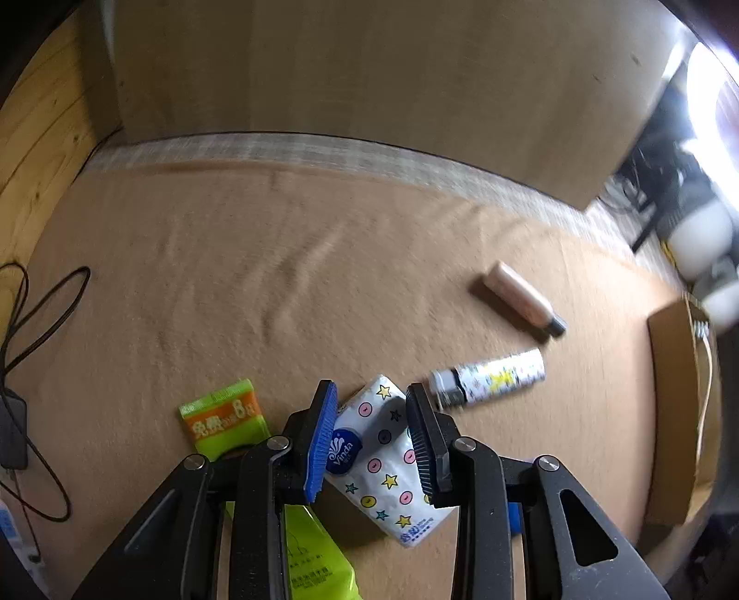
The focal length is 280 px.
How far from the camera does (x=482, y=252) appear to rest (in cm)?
20.0

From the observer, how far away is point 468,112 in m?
0.194

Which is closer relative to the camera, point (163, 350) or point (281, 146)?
point (163, 350)

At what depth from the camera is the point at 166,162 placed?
0.190 metres

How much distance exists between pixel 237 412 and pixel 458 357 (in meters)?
0.131

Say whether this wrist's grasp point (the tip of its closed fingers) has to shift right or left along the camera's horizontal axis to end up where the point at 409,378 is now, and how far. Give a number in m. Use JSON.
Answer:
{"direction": "right", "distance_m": 0.022}

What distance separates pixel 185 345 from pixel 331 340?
89 millimetres

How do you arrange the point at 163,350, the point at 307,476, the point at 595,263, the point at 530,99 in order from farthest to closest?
the point at 595,263 → the point at 530,99 → the point at 163,350 → the point at 307,476

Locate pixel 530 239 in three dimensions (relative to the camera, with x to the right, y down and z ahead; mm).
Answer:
(141, -67, 217)

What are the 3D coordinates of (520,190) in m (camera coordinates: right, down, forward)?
(0.155, -0.129, 0.245)

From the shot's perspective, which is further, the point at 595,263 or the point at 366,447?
the point at 595,263

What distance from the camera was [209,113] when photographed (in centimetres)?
19.1

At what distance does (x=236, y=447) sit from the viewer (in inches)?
4.76

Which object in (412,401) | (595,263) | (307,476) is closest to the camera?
(307,476)

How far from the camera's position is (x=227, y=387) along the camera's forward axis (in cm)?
13.6

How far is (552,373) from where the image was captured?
0.571 feet

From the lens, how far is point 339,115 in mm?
207

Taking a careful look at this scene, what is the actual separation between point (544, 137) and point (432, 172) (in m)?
0.125

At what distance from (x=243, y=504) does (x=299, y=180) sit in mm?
210

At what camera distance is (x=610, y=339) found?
0.197m

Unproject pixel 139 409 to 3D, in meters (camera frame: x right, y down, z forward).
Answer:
(-0.140, 0.057, 0.122)

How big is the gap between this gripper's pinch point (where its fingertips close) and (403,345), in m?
0.042

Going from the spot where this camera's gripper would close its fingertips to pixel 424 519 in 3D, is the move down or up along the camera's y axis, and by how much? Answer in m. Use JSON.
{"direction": "down", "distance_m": 0.058}

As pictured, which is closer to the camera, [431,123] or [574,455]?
[574,455]

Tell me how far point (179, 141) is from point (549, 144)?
14.74 inches

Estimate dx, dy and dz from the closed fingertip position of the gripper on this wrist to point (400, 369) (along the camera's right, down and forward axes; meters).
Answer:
(0.017, -0.004, 0.028)

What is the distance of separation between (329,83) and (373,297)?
189 mm
